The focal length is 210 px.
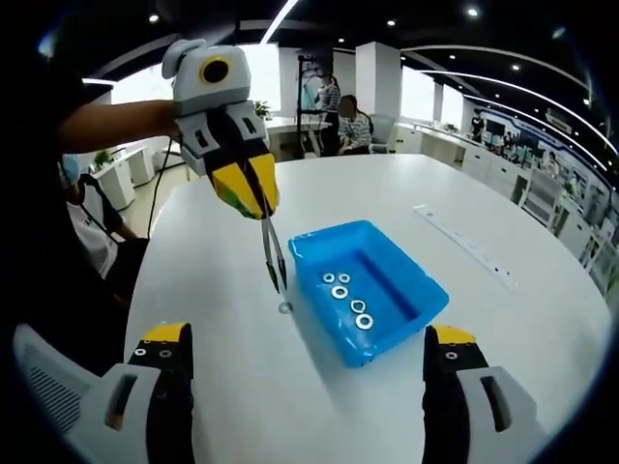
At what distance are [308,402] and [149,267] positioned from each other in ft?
1.065

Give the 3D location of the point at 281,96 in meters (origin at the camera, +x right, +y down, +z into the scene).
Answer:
(-0.568, -2.819, 3.380)

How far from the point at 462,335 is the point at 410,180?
61.1 cm

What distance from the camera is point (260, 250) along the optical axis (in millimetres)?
317

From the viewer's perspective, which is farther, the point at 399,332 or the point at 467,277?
the point at 467,277

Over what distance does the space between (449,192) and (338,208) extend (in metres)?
0.397

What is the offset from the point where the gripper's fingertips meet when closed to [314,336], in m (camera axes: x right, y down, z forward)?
(0.001, 0.046, 0.076)

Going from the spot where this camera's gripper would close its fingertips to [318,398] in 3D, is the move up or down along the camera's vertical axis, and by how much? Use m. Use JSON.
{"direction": "down", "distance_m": 0.088}

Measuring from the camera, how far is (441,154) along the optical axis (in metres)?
2.541

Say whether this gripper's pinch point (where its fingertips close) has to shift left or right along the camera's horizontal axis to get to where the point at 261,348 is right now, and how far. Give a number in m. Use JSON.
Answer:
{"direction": "left", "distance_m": 0.055}

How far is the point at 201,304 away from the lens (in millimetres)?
227

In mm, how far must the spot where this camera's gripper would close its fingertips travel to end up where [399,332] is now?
78

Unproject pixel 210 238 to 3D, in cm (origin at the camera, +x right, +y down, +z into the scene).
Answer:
(-18.2, 0.3, 34.2)

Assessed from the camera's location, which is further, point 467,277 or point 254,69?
point 254,69

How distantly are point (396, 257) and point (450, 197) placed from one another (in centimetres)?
42.3

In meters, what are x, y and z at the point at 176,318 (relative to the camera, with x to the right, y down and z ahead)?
(-0.171, 0.105, 0.206)

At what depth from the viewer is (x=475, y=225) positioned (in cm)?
37.7

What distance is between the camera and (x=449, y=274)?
0.265 metres

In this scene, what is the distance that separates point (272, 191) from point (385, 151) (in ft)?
7.366

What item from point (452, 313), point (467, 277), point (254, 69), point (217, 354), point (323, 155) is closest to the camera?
point (217, 354)

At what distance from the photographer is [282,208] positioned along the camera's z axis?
0.425 meters

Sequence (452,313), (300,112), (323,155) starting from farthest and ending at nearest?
1. (323,155)
2. (300,112)
3. (452,313)

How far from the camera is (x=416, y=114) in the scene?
3.912m

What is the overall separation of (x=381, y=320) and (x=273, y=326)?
0.404ft

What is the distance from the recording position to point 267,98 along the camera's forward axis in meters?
3.284

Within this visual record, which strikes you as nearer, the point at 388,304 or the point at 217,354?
the point at 217,354

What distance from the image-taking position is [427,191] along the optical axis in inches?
20.39
